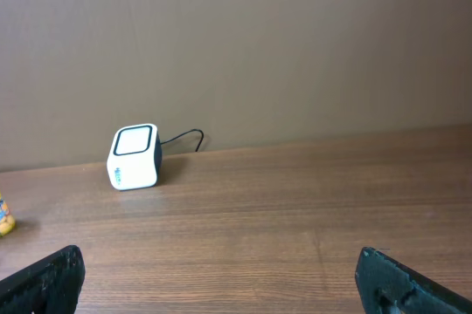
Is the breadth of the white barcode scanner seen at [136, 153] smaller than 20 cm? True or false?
True.
